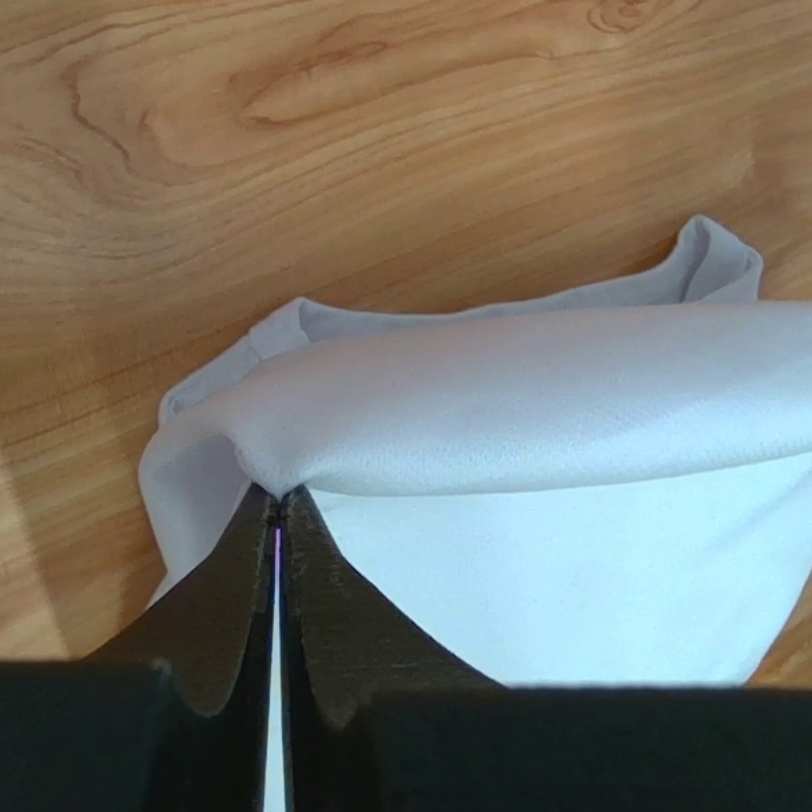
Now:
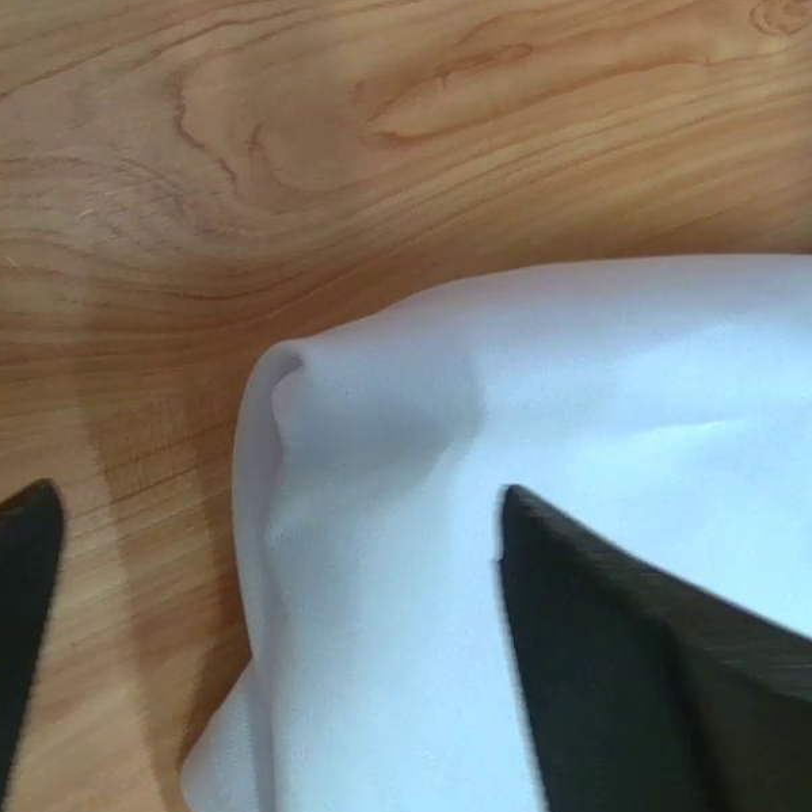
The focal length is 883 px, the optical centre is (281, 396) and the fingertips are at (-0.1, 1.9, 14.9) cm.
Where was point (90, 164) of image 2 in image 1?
[0, 143]
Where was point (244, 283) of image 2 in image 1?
[140, 245]
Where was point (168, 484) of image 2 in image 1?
[84, 420]
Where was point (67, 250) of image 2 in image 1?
out of view
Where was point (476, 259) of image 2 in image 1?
[353, 225]
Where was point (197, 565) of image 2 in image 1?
[117, 494]
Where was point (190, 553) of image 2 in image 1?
[108, 484]
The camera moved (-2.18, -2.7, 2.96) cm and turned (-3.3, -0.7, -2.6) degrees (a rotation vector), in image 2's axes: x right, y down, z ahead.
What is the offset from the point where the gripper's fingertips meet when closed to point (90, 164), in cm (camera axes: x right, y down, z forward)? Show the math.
Match in image 1: (0, 143)
Lens distortion: small
Corrected for the turn = (0, 143) rotated by (3.3, 0.7, 2.6) degrees = (20, 76)
Parallax in y = 76 - 164 = -88 px
Pixels from centre = 76 - 396 = -320 px
Depth = (focal length × move down - pixels from centre × move ahead) / parallax = (883 × (-2.7) - (-320) × 2.96) / (-88) = (-2384.1 - (-947.2)) / (-88) = -1436.9 / (-88) = 16.3 cm
Right of the camera = (x - centre x) × depth / focal length = (90 - 281) × 16.3 / 883 = -3.5 cm
Down from the camera = (y - centre y) × depth / focal length = (164 - 396) × 16.3 / 883 = -4.3 cm
Offset = (right, down, depth) - fingertips = (-3.5, -4.3, 16.3) - (-0.1, 1.9, 14.9) = (-3.4, -6.2, 1.4) cm
Would the fingertips close on that exact spot? no
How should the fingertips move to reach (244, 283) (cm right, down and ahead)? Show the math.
Match in image 1: (140, 245)
Lens distortion: small
Corrected for the turn = (140, 245) rotated by (3.3, 0.7, 2.6) degrees = (158, 186)
Parallax in y = 186 - 283 = -97 px
Pixels from centre = 186 - 396 = -210 px
Depth = (focal length × move down - pixels from centre × move ahead) / parallax = (883 × (-2.7) - (-210) × 2.96) / (-97) = (-2384.1 - (-621.6)) / (-97) = -1762.5 / (-97) = 18.2 cm
Right of the camera = (x - centre x) × depth / focal length = (244 - 281) × 18.2 / 883 = -0.8 cm
Down from the camera = (y - centre y) × depth / focal length = (283 - 396) × 18.2 / 883 = -2.3 cm
Offset = (right, down, depth) - fingertips = (-0.8, -2.3, 18.2) - (-0.1, 1.9, 14.9) = (-0.7, -4.2, 3.3) cm
Would the fingertips close on that exact spot? no
